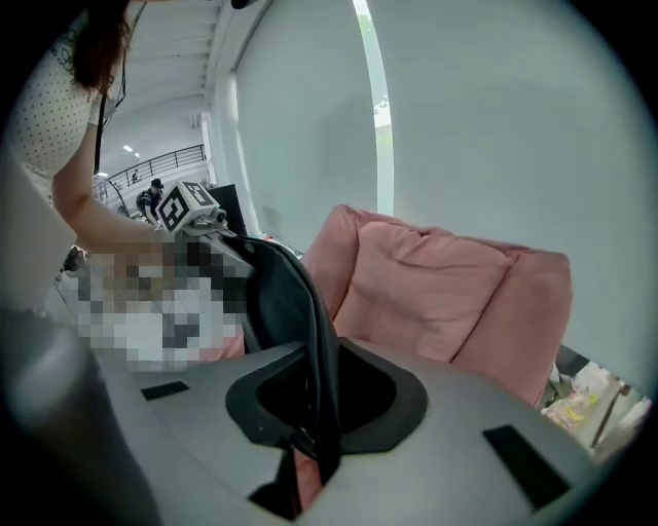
> Is pixel 305,231 farther from the camera than pixel 221,226, or is it the other way around?
pixel 305,231
> Pixel 206,175 farther than pixel 414,178 by (inches)? Number only.
171
> How far are pixel 221,226 and pixel 427,332 from each other (inches)? Number only.
18
> What's the camera depth reading for pixel 329,231 (inches)? Number only.
18
> Of pixel 427,332 and pixel 352,292, which lies nearer to the camera?
pixel 427,332
